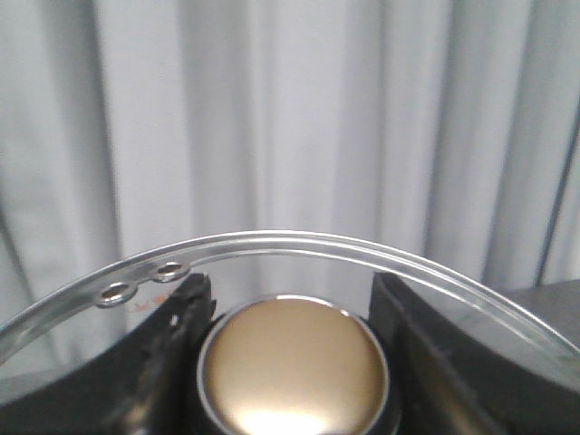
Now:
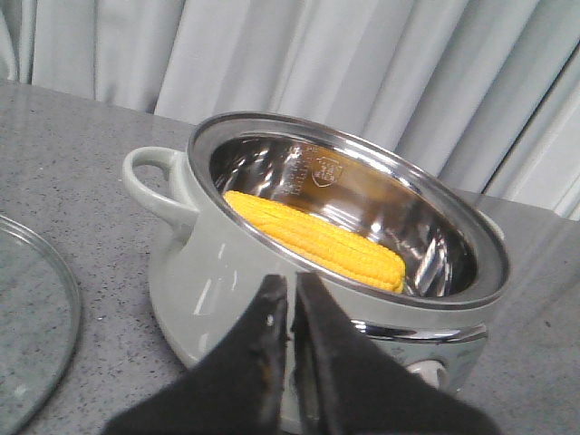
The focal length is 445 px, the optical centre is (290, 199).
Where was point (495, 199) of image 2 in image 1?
[555, 286]
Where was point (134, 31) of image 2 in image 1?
[69, 270]
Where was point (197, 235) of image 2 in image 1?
out of view
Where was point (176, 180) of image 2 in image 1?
out of view
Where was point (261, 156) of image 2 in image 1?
out of view
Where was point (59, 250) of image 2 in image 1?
out of view
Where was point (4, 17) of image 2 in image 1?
out of view
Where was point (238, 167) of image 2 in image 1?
out of view
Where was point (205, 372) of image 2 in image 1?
on the gripper
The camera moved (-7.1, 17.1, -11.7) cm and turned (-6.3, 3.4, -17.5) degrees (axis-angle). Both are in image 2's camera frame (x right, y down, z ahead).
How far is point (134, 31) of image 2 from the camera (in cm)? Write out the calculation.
Same point in image 1: (69, 270)
Lens distortion: small
Without the rotation = (69, 270) rotated by (6.3, -3.4, 17.5) degrees = (32, 147)
Disparity in y = 147 - 31 = 116 px
Pixels from centre = 147 - 199 = -52 px
Depth = (focal length * move down - pixels from centre * move ahead) / disparity = (445 * 17.1 - (-52) * (-11.7)) / 116 = (7609.5 - 608.4) / 116 = 7001.1 / 116 = 60.4 cm
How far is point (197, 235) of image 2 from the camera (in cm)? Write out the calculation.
Same point in image 1: out of view, so can't triangulate
Estimated depth: about 25.6 cm
